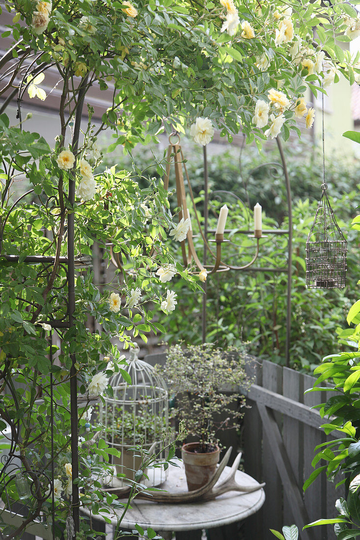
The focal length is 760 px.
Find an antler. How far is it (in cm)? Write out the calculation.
Pixel: (202, 491)
Opposite edges: (106, 491), (263, 483)
Size in the image = √((263 - 106)² + (491 - 483)²) = 157 px
True size ≈ 51.1 cm
Distance = focal length · true size / size in the image = 760 · 51.1 / 157 = 247.4 cm
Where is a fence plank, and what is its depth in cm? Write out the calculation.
Pixel: (292, 436)
Opposite edges: (292, 370), (300, 528)
Size in the image = √((300 - 292)² + (528 - 370)²) = 158 px
True size ≈ 59.0 cm
Distance = focal length · true size / size in the image = 760 · 59.0 / 158 = 283.8 cm
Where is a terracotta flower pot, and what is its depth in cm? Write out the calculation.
Pixel: (198, 465)
Opposite edges: (198, 443), (198, 489)
Size in the image = 489 - 443 = 46 px
True size ≈ 15.1 cm
Distance = focal length · true size / size in the image = 760 · 15.1 / 46 = 249.5 cm
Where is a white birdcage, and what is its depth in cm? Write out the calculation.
Pixel: (137, 419)
Opposite edges: (135, 346), (142, 482)
Size in the image = √((142 - 135)² + (482 - 346)²) = 136 px
True size ≈ 46.6 cm
Distance = focal length · true size / size in the image = 760 · 46.6 / 136 = 260.4 cm
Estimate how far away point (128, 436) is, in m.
2.57
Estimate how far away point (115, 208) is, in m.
1.89
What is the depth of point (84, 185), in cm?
173.6
